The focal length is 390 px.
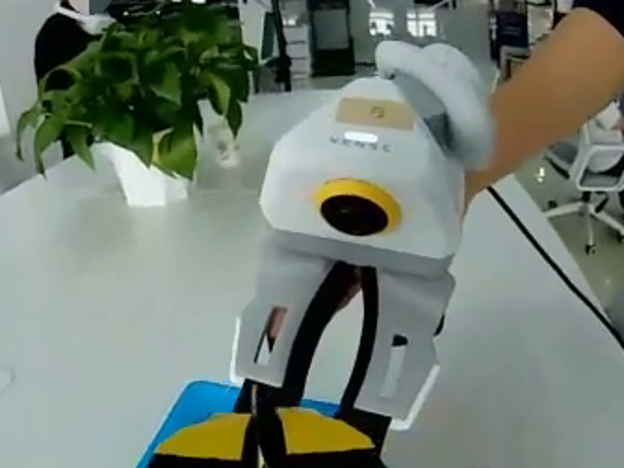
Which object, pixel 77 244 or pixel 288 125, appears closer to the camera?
pixel 77 244

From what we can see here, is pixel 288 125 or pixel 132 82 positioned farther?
pixel 288 125

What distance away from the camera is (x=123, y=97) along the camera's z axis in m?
0.468

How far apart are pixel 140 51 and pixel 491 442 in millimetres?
618

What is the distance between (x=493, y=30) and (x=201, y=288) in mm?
6369

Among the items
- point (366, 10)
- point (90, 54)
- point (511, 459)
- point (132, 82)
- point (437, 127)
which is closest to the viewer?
point (437, 127)

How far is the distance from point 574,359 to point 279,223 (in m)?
0.300

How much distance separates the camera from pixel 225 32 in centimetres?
53.0

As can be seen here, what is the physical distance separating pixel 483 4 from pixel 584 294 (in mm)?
6260

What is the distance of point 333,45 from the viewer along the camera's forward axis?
5517mm

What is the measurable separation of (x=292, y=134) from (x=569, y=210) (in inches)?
90.72

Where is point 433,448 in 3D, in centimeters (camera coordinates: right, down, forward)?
(8.7, 14.4, 22.9)

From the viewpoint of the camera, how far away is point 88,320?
36.2cm

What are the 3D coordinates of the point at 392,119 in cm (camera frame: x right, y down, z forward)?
(2.6, -3.6, 11.9)

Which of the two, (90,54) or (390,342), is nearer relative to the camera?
(390,342)

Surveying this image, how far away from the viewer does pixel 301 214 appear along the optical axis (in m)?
0.140

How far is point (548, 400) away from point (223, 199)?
53.7 cm

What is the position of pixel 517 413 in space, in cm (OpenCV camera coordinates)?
(15.8, 13.1, 24.3)

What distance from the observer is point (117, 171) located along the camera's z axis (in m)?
0.606

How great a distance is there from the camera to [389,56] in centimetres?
13.9

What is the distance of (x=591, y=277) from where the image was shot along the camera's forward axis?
151.9 centimetres

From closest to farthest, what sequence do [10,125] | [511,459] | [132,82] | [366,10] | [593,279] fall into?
1. [511,459]
2. [132,82]
3. [593,279]
4. [10,125]
5. [366,10]

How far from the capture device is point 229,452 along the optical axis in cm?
8.6
